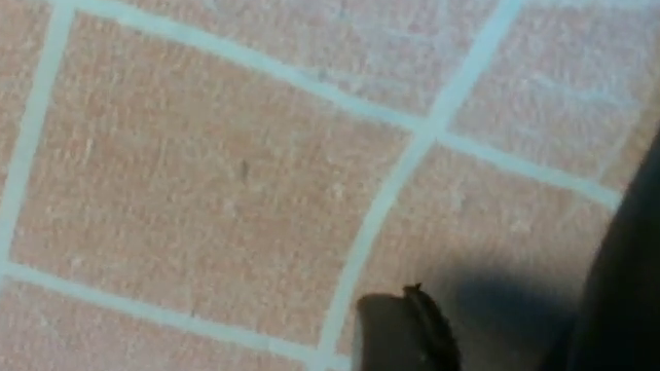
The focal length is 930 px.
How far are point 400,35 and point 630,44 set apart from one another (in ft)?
0.086

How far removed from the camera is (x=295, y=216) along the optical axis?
0.412 feet

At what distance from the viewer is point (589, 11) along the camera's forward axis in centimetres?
10.9

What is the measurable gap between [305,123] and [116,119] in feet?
0.079

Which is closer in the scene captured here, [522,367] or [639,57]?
[639,57]

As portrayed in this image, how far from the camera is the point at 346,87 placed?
114mm

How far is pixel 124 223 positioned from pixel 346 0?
0.144 feet

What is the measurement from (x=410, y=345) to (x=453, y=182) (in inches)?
1.07

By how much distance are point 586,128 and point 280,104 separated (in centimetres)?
3.8

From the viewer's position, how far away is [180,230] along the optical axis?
12.6 centimetres

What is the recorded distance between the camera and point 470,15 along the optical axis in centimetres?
10.9

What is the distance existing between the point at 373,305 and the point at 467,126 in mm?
25

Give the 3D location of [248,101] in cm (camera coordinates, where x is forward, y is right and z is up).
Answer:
(11.5, -1.0, 1.1)

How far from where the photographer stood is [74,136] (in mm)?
118

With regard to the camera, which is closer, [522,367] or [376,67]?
[376,67]

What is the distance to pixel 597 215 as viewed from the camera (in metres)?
0.126

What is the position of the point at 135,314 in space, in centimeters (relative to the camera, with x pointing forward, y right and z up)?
(13.5, -2.8, -1.9)

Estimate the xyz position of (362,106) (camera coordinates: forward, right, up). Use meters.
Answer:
(0.116, 0.004, 0.010)

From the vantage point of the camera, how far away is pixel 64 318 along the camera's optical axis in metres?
0.135

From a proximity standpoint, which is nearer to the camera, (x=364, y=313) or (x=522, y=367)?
(x=364, y=313)

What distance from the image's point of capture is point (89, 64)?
0.112 metres
